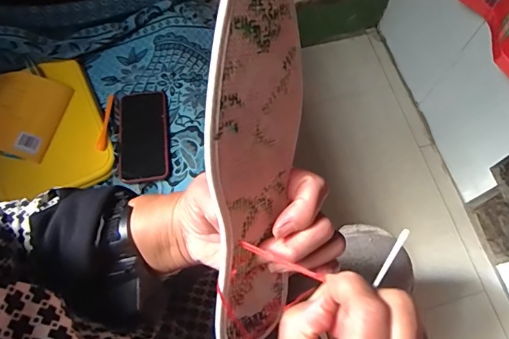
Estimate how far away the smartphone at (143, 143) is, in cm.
69.5
